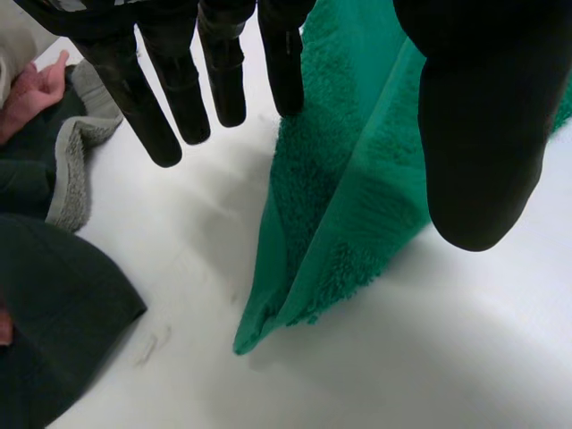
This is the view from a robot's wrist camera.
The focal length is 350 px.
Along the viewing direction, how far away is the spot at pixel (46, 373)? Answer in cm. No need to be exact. Looks like 20 cm.
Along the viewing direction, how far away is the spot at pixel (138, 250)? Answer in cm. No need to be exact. Looks like 22 cm.
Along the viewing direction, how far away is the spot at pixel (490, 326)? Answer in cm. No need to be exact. Looks like 14 cm.
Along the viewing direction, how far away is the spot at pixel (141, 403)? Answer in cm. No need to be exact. Looks like 18 cm.
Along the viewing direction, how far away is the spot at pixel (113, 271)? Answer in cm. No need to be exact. Looks like 21 cm.
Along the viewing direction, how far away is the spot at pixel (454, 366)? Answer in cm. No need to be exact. Looks like 14 cm.
